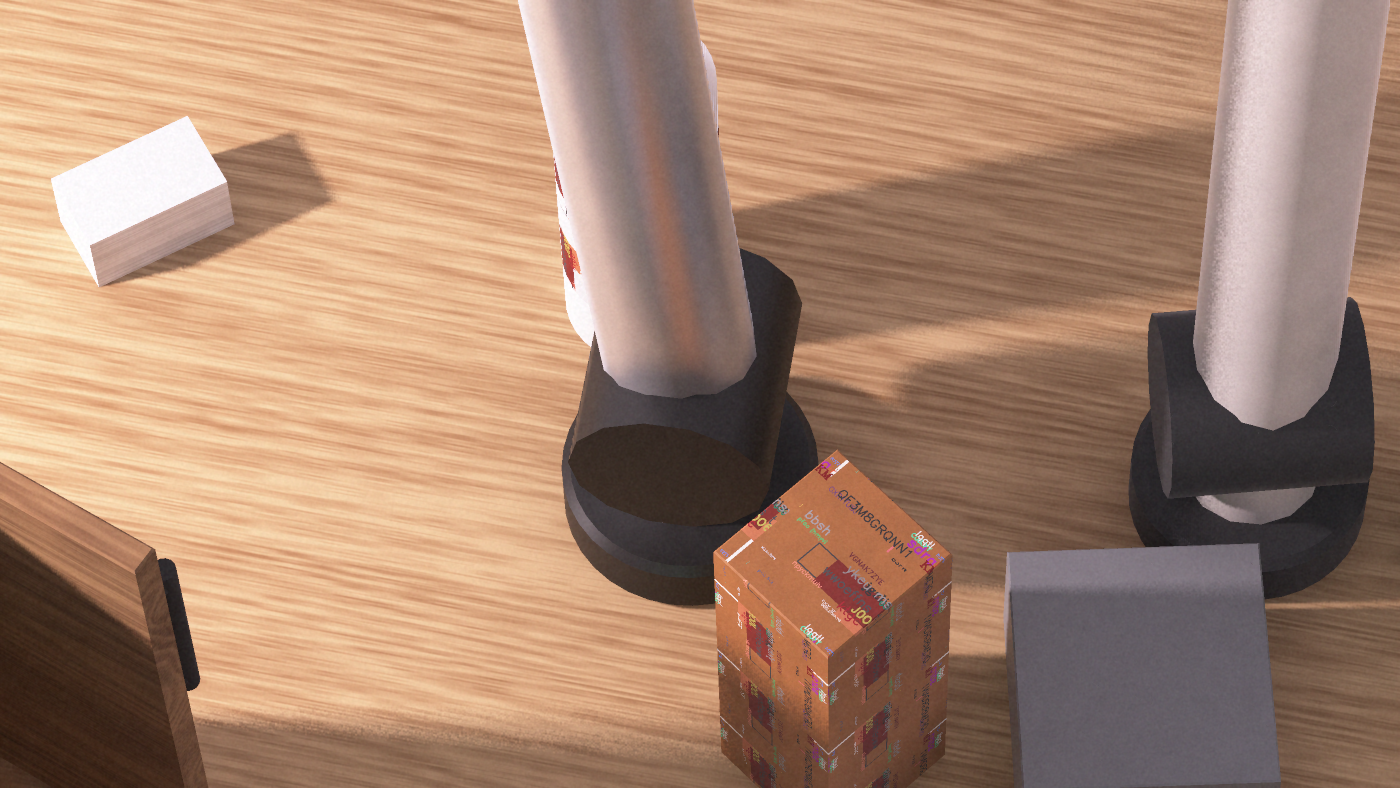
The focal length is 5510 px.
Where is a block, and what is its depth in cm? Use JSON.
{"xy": [143, 201], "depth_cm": 262.7}
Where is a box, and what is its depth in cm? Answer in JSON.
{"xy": [833, 638], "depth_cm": 232.8}
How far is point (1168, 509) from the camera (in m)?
2.535
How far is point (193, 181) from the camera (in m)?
2.632
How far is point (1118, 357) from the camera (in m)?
2.617
